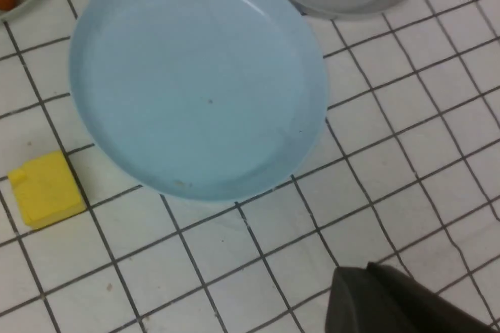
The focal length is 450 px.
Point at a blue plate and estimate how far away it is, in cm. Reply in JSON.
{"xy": [196, 91], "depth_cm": 34.8}
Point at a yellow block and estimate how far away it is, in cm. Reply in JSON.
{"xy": [46, 189], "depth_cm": 27.5}
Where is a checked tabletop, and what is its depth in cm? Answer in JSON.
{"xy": [175, 282], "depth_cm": 31.2}
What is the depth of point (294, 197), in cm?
34.7
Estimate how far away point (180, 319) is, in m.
0.306
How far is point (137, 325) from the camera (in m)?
0.300
